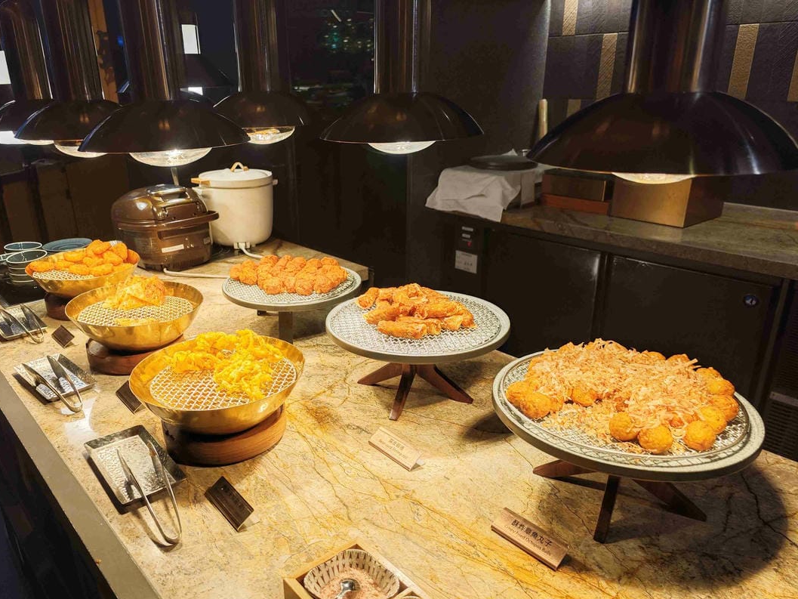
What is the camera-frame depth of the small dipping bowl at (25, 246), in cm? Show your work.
Edges: (3, 249), (41, 243)
Physical size parallel to the image plane ≈ 11.8 cm
Size in pixels = √((41 - 3)² + (249 - 243)²) = 38 px
Focal length ≈ 600 px
Distance = focal length · physical size / size in pixels = 600 · 11.8 / 38 = 186.3 cm
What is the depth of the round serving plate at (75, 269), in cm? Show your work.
Edges: (38, 285), (133, 250)
Physical size parallel to the image plane ≈ 27.9 cm
Size in pixels = √((133 - 38)² + (285 - 250)²) = 101 px
Distance = focal length · physical size / size in pixels = 600 · 27.9 / 101 = 165.7 cm
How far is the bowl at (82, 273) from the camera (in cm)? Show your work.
Edges: (37, 284), (135, 252)
Physical size parallel to the image plane ≈ 28.3 cm
Size in pixels = √((135 - 37)² + (284 - 252)²) = 103 px
Distance = focal length · physical size / size in pixels = 600 · 28.3 / 103 = 164.9 cm
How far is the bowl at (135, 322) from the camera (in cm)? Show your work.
Edges: (65, 312), (203, 298)
Physical size parallel to the image plane ≈ 31.4 cm
Size in pixels = √((203 - 65)² + (312 - 298)²) = 139 px
Distance = focal length · physical size / size in pixels = 600 · 31.4 / 139 = 135.5 cm
